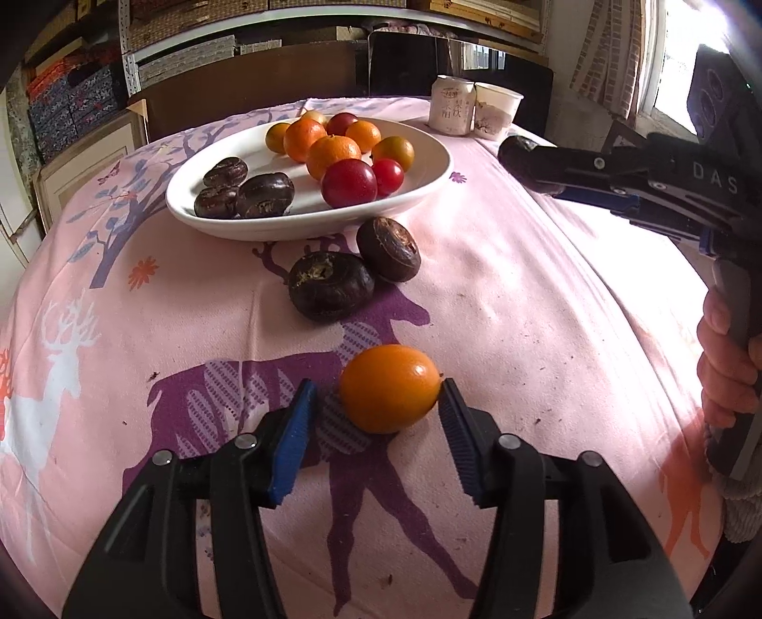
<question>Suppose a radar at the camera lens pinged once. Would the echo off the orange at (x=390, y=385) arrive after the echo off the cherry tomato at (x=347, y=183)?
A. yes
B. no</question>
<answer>B.</answer>
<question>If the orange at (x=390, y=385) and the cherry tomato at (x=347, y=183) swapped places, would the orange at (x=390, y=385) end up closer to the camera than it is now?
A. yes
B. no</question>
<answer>B.</answer>
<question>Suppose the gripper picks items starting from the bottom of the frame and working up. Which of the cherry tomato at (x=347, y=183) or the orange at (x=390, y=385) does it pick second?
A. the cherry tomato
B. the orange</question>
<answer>A.</answer>
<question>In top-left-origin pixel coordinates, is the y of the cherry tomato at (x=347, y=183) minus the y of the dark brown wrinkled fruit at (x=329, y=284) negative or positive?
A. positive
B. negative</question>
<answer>B.</answer>
